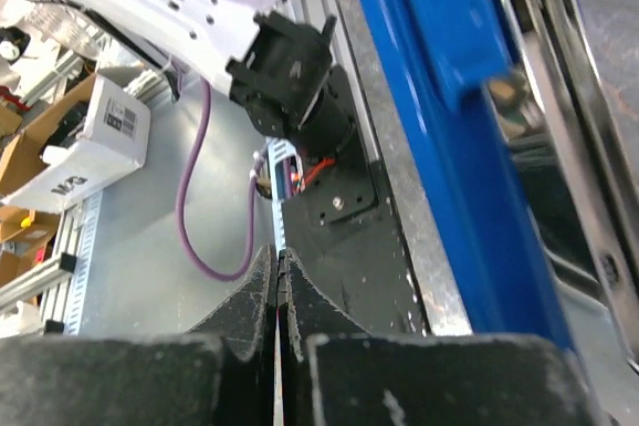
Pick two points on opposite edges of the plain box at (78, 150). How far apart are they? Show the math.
Real size ≈ 26.8 cm
Edge pixels: (12, 205), (139, 101)
Size in the image = √((139 - 12)² + (205 - 101)²) = 164 px
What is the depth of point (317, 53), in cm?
35.9
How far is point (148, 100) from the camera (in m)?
0.771
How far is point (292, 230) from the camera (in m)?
0.443
